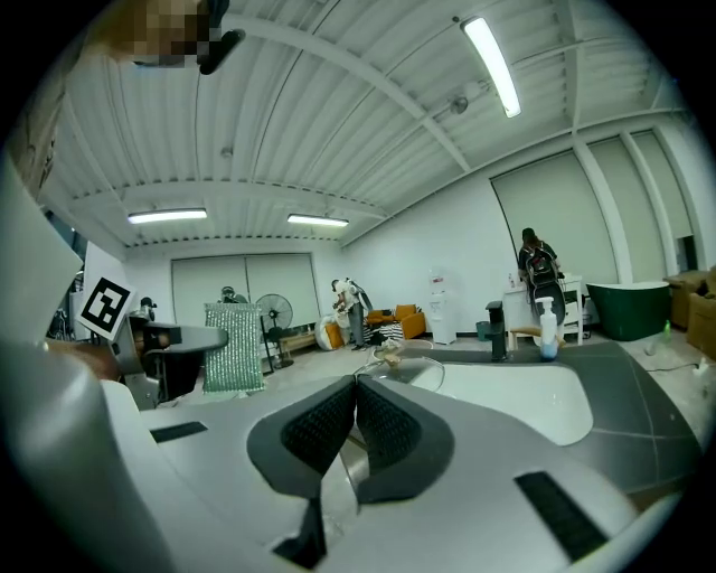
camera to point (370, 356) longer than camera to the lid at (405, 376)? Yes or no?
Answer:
Yes.
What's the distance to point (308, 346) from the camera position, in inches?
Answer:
Around 159.7 inches.
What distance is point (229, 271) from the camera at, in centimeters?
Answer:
328.7 centimeters from the camera.
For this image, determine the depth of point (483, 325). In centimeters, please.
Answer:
Roughly 220.1 centimeters.
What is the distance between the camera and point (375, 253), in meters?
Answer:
I'd say 4.144 meters.
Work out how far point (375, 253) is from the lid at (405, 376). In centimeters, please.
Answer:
The distance is about 386.2 centimeters.
